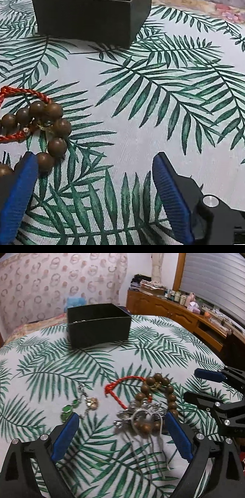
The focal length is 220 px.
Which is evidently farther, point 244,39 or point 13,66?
point 244,39

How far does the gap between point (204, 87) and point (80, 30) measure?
6.13 inches

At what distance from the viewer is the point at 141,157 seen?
0.509ft

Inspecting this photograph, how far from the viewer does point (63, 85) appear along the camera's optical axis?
20.1cm

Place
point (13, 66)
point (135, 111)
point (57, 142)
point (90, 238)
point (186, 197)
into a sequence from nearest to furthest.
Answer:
point (186, 197), point (90, 238), point (57, 142), point (135, 111), point (13, 66)

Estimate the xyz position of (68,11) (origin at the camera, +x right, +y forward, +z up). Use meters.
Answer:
(-0.060, 0.229, 0.128)

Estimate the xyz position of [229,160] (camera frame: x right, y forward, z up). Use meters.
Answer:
(0.081, 0.154, -0.030)

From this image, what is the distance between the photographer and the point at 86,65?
0.730 ft

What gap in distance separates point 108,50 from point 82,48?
31 mm

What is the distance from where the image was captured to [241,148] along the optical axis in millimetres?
161

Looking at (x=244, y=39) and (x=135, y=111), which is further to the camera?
(x=244, y=39)

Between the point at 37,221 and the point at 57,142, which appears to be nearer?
the point at 37,221

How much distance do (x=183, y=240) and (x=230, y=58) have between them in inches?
9.29

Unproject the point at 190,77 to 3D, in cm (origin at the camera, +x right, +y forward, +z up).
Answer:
(6.9, 21.5, 4.4)

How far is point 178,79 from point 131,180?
0.12m

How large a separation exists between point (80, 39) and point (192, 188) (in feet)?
0.74

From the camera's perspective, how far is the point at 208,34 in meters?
0.28

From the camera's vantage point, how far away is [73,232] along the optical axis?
0.12 meters

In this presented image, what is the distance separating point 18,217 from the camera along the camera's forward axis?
8.1 cm

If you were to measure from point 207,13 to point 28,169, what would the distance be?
1288mm

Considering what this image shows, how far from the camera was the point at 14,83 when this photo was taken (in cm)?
20.2

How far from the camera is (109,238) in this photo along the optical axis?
0.386 ft

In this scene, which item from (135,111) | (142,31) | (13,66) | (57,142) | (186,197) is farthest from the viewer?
(142,31)
